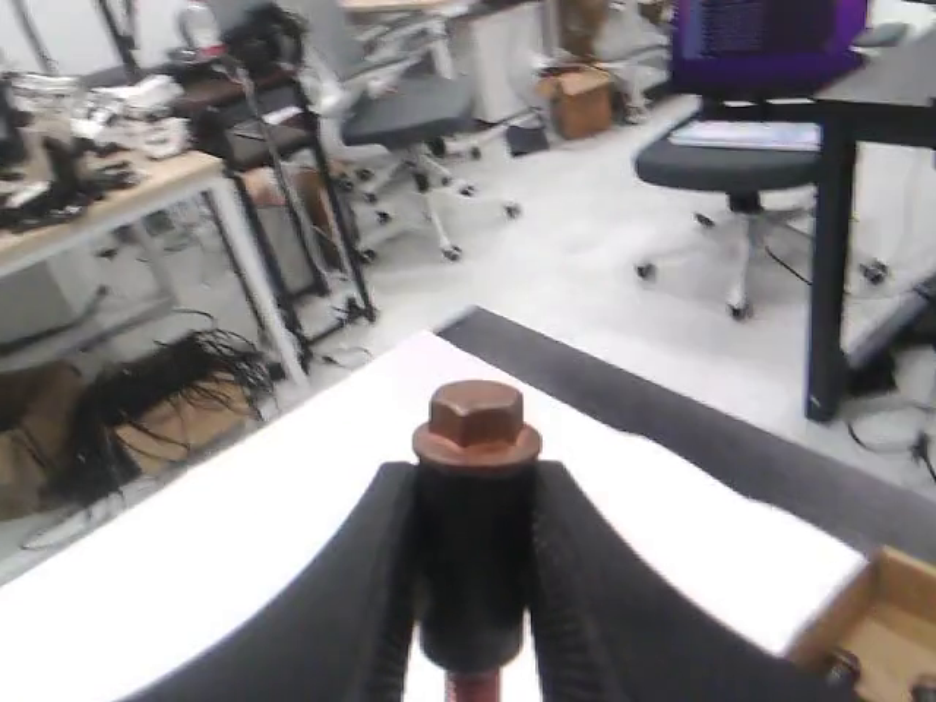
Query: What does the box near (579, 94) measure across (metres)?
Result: 0.275 m
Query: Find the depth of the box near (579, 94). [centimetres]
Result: 327.2 cm
